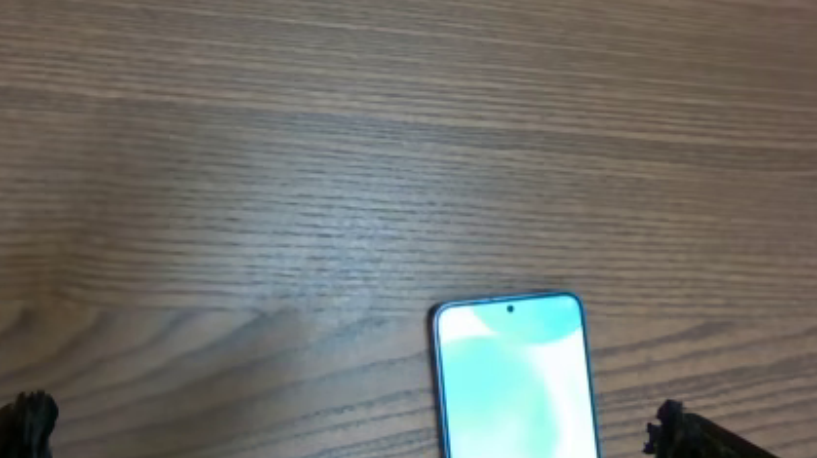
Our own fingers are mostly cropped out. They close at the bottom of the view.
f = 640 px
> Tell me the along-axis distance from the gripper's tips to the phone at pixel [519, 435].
about 14.2 centimeters
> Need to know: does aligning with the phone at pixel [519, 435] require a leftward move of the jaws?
nope
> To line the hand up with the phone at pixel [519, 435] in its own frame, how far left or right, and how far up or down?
7.3 centimeters right; 14.3 centimeters down
